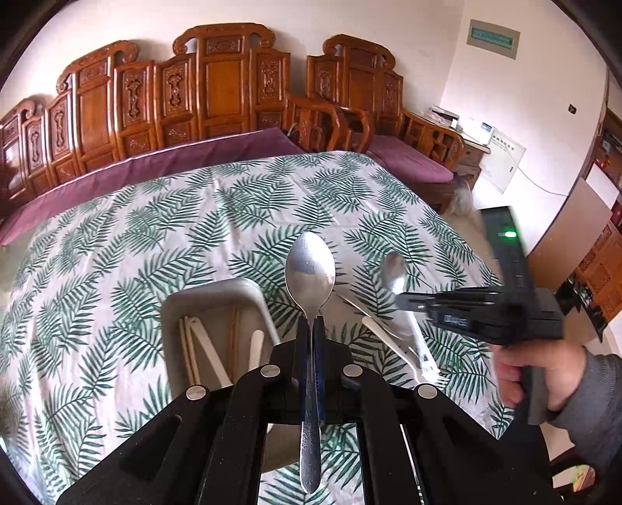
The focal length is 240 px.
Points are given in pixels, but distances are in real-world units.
Can you estimate how far the spot at pixel <356, 461> is from the spot at pixel <289, 208>?
Answer: Around 43.8 cm
Quick one: the spot at pixel <450, 347> or the spot at pixel <320, 190>, which is farther out from the camera?
Answer: The spot at pixel <320, 190>
Estimate the real-world distance between the spot at pixel <278, 241> and the spot at pixel <410, 192>.
Answer: Around 41.9 cm
Depth estimate for the spot at pixel <150, 303>, please.
Answer: Around 28.5 cm
